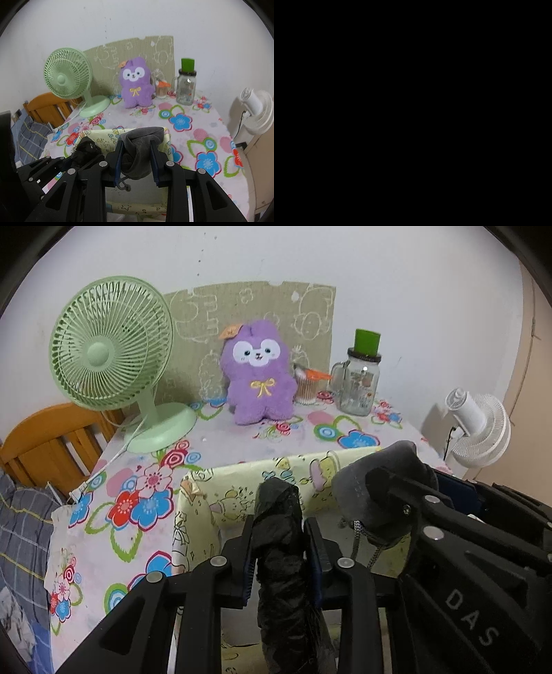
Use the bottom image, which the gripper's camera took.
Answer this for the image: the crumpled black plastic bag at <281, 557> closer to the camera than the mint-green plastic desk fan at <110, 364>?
yes
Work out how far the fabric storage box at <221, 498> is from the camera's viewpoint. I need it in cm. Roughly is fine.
Somewhere near 19cm.
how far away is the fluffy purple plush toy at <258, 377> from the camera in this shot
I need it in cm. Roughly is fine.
The camera is 36cm from the fluffy purple plush toy at <258, 377>.
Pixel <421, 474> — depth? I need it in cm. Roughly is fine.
That's 11cm.
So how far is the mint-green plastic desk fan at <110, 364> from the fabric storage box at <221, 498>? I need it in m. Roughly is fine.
About 0.24m, straight-line.
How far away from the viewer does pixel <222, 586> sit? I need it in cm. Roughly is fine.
The camera is 7cm from pixel <222, 586>.
